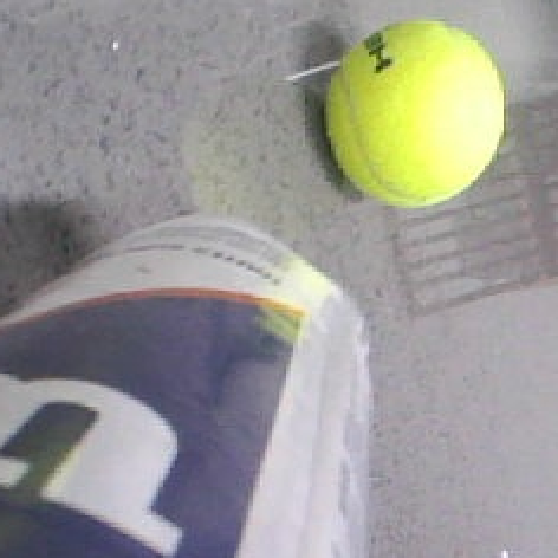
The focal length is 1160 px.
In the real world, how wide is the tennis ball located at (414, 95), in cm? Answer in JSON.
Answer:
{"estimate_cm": 6.3}
